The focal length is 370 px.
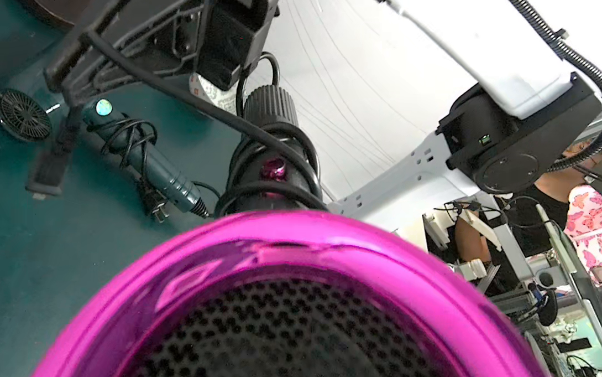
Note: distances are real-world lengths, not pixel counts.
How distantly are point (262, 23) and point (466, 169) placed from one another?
301mm

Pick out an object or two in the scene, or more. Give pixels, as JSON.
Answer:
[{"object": "plug", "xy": [47, 174]}]

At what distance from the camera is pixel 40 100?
0.324 m

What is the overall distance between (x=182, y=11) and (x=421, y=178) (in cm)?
33.9

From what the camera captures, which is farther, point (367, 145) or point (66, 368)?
point (367, 145)

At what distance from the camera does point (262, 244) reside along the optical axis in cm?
6.9

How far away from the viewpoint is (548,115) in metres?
0.343

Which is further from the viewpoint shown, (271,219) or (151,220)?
(151,220)

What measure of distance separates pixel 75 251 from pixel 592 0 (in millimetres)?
800

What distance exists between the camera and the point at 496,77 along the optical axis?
320mm

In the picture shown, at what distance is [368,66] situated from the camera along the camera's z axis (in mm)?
687

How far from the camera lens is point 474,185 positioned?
0.415 m

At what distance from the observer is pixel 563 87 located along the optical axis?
1.091 feet

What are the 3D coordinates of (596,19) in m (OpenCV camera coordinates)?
(0.485, -0.262, 0.598)

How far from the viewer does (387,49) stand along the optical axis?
661 mm

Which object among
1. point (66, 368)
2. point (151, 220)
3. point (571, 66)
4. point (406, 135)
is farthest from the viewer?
point (406, 135)

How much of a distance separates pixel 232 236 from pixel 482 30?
0.961 ft

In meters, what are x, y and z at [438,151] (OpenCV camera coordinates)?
(0.156, -0.042, 0.428)
